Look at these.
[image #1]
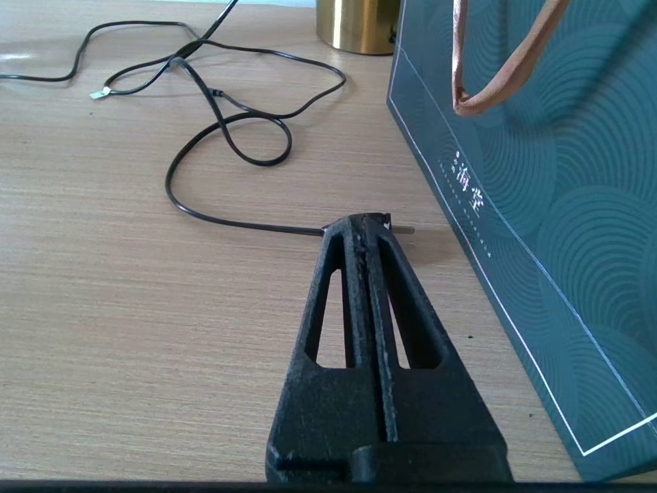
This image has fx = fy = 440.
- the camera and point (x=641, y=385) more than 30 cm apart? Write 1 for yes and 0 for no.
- 0
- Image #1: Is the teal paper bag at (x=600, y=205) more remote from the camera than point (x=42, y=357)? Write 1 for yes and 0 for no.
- 0
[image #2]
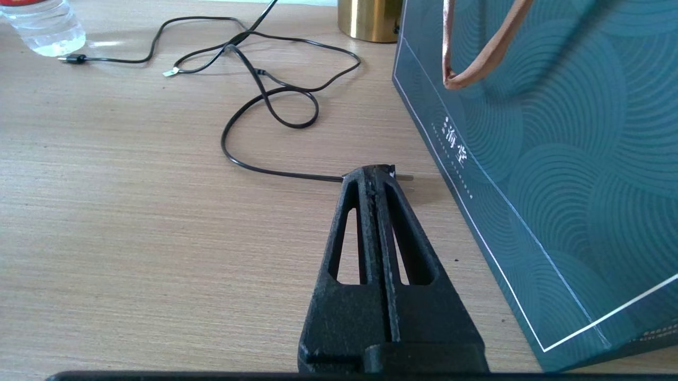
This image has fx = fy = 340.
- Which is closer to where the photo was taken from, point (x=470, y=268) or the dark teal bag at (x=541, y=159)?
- the dark teal bag at (x=541, y=159)
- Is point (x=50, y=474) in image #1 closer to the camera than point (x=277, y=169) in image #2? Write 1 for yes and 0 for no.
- 1
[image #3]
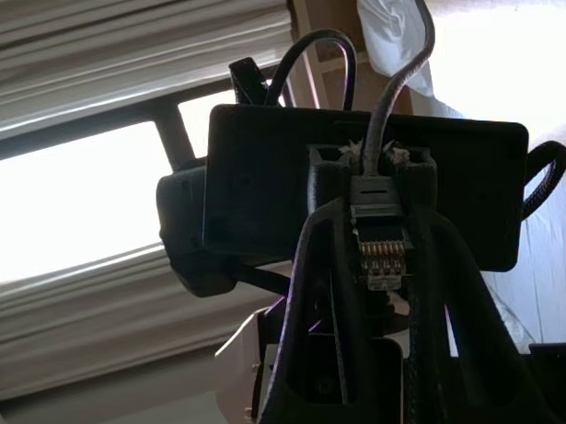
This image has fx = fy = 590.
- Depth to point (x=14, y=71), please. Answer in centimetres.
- 257.0 cm
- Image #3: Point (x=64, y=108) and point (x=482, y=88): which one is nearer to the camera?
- point (x=482, y=88)
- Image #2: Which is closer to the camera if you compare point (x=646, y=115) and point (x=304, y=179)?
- point (x=646, y=115)
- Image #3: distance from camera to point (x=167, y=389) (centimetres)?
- 319.2 cm
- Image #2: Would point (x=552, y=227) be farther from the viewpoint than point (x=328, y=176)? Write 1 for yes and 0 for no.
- 0
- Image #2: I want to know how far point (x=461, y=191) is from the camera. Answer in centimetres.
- 26.9 cm
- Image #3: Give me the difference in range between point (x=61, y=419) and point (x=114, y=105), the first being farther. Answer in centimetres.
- 48.4 cm
